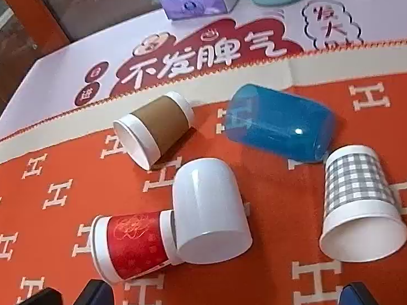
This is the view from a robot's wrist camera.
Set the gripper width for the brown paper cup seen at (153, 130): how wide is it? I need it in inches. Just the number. 2.5
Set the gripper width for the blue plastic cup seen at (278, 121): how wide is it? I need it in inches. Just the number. 2.7
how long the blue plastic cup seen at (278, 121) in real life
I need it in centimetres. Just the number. 11.7
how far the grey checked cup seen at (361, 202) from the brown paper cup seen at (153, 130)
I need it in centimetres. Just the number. 24.8
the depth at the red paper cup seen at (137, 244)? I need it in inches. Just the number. 12.0
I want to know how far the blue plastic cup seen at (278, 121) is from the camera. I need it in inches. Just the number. 13.4
